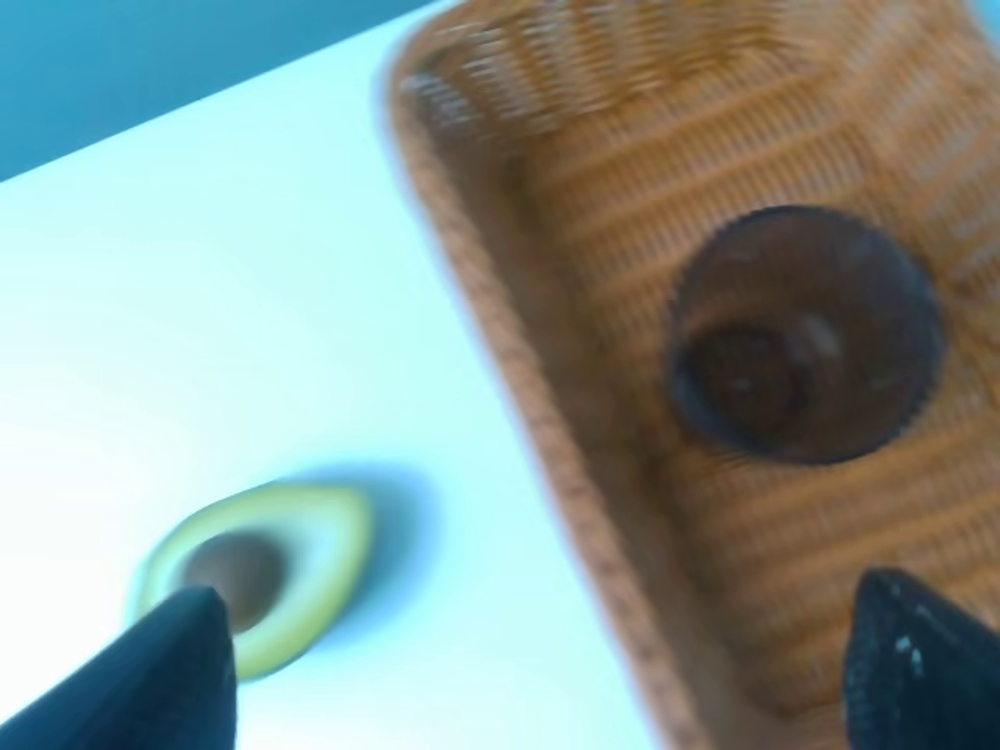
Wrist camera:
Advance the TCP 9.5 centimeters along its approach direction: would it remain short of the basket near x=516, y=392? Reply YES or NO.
YES

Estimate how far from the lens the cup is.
34.4 centimeters

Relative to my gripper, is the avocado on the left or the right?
left

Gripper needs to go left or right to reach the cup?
right

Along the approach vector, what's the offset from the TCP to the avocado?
17.1 centimeters

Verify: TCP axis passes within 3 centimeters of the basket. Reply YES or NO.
NO

